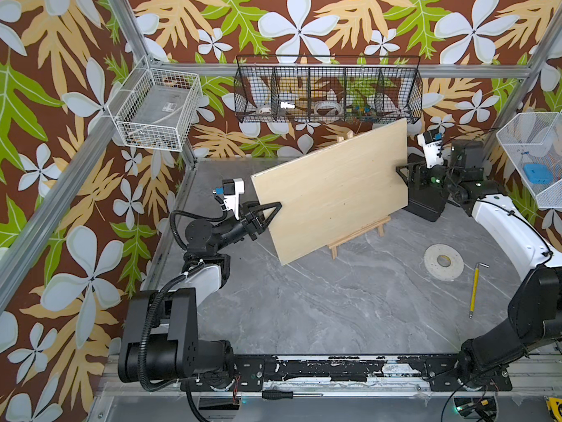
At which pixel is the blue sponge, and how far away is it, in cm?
(539, 173), 83.2 cm
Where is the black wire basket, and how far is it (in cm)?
(311, 87), 98.6 cm
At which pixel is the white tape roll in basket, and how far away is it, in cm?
(326, 107), 100.0 cm
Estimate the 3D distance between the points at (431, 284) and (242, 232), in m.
0.584
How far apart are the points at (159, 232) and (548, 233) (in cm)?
123.2
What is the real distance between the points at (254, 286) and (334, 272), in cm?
24.4
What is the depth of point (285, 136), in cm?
118.9
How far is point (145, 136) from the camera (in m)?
0.786
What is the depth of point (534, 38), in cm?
89.4
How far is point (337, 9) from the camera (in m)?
0.829
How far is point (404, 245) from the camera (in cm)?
99.6
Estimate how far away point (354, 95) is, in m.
1.009
